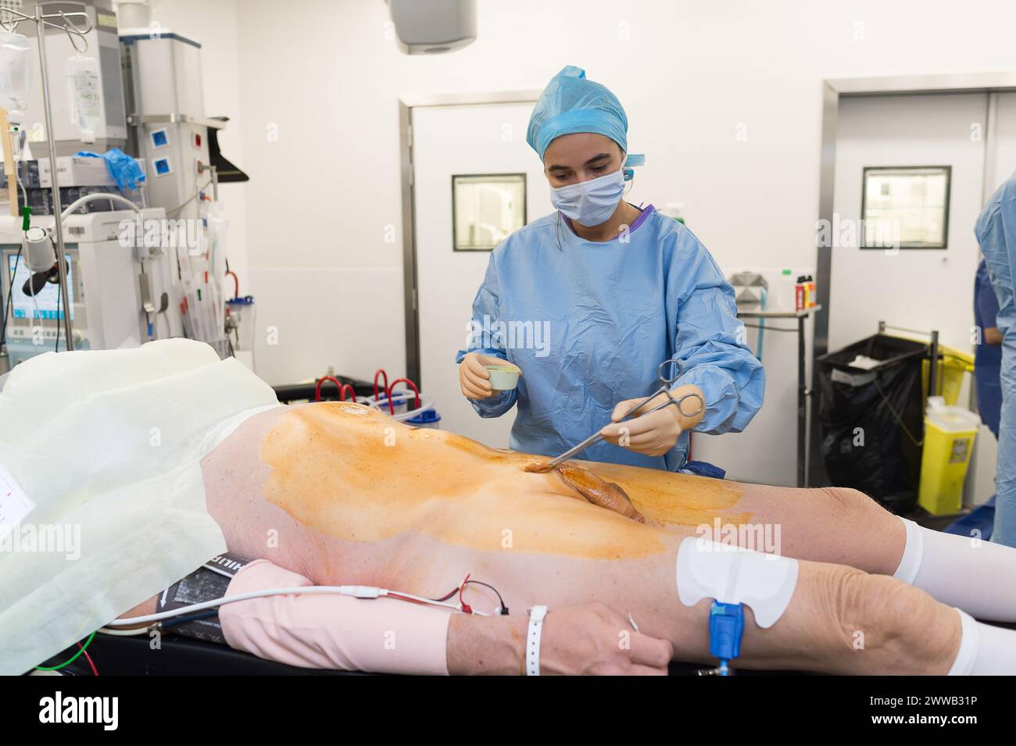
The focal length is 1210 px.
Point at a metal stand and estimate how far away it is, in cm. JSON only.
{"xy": [801, 379], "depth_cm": 367.0}
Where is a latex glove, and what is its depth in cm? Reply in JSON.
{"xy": [652, 423], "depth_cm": 190.6}
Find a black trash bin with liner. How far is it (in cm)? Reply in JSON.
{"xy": [874, 419], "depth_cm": 347.3}
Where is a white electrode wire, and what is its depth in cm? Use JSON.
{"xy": [285, 592], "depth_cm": 181.9}
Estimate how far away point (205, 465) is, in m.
2.04
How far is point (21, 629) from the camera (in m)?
1.83
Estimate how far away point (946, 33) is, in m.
3.51
